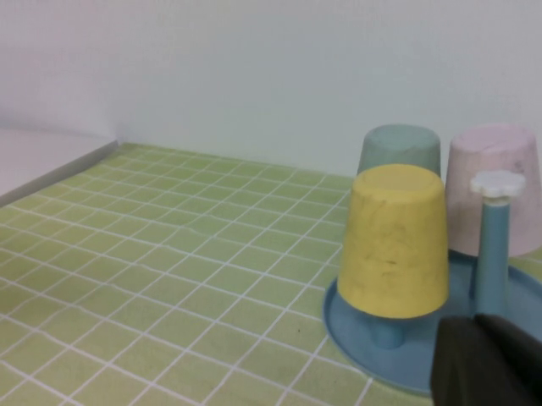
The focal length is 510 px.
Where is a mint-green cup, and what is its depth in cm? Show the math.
Position in the image: (398, 151)
Opposite edges: (361, 148), (440, 150)
Span in pixels = sqrt((440 - 361)^2 + (150 - 148)^2) = 79 px
True span ≈ 5.8 cm
Distance from the camera = focal length * true span / span in pixels = 510 * 5.8 / 79 = 37.4 cm
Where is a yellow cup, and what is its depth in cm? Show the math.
Position in the image: (395, 242)
Opposite edges: (393, 164), (393, 317)
Span in pixels = 317 - 164 = 153 px
True span ≈ 10.2 cm
Distance from the camera = focal length * true span / span in pixels = 510 * 10.2 / 153 = 34.0 cm
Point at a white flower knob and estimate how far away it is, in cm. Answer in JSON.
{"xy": [497, 185], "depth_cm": 31.0}
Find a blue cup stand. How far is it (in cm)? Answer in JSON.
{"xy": [398, 358], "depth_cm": 38.3}
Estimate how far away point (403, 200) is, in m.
0.32
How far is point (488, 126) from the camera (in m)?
0.39
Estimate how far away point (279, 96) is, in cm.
71.8
